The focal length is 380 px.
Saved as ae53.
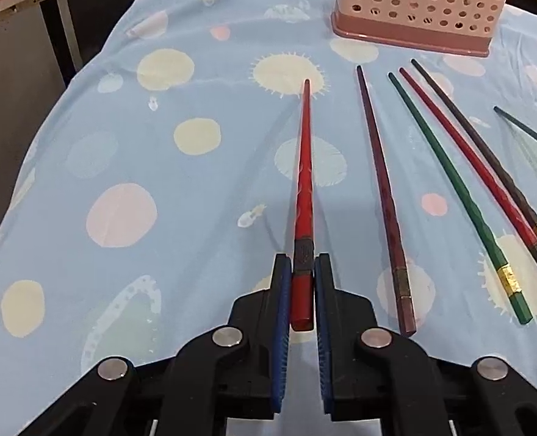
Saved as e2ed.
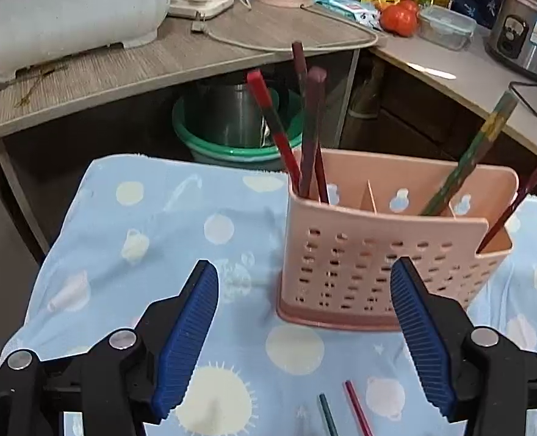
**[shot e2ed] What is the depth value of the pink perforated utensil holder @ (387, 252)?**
~25.0 centimetres

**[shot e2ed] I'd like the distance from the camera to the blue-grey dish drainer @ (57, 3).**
~42.3 centimetres

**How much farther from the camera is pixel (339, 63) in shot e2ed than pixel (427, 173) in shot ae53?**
56.1 centimetres

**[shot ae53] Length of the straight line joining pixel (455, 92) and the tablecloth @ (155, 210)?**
~27.5 centimetres

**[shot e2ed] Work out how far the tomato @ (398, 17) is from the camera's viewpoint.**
~77.8 centimetres

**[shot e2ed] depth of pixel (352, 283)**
~28.0 centimetres

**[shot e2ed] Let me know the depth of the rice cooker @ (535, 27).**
~63.3 centimetres

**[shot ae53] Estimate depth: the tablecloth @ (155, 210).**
~22.3 centimetres

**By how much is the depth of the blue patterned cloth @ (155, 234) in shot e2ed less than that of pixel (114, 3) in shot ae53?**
37.0 centimetres

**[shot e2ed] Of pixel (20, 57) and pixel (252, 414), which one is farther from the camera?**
pixel (20, 57)

